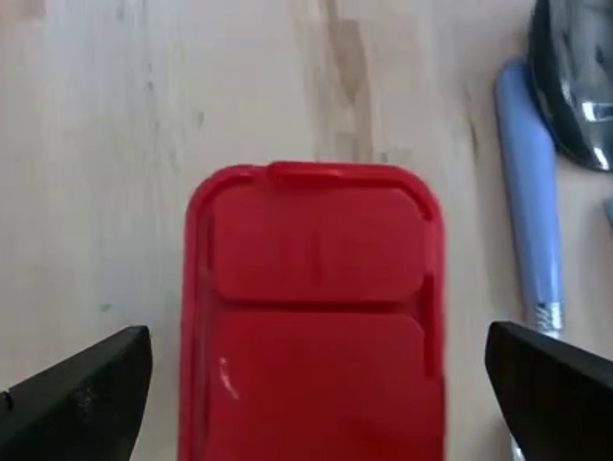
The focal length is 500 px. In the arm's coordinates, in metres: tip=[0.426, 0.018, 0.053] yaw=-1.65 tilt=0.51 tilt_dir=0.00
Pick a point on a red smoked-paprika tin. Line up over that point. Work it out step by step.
Red smoked-paprika tin: pixel (314, 347)
Spot straight below the gripper: (333, 350)
Offset right in the image ≈ -0.004 m
Offset up in the image ≈ 0.002 m
Image right, in the arm's axes = (cos(yaw), sin(yaw)) = (cos(-1.65), sin(-1.65)) = (-0.079, -0.997)
Image up, in the arm's axes = (-sin(yaw), cos(yaw)) = (0.997, -0.079)
Move = offset right · image right + offset up · image up = -0.004 · (-0.079, -0.997) + 0.002 · (0.997, -0.079) = (0.002, 0.004) m
Goal = tip + move = (0.426, 0.018) + (0.002, 0.004) = (0.428, 0.022) m
Distance to move = √(0.002² + 0.004²) = 0.004 m
Lined up to begin with (within 0.02 m)? 0.004 < 0.02, so yes
